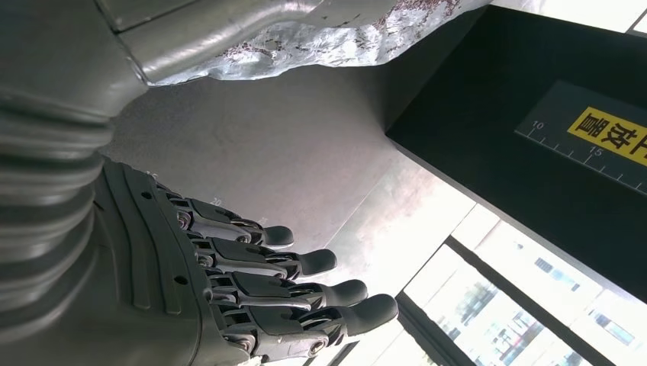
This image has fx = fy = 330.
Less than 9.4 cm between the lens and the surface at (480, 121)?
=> No.
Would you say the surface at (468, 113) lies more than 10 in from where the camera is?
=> No.
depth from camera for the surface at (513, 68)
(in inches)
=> 6.9 in.
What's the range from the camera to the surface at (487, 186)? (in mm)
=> 165 mm.
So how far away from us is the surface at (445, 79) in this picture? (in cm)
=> 19.2 cm.
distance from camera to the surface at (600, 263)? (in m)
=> 0.137 m.
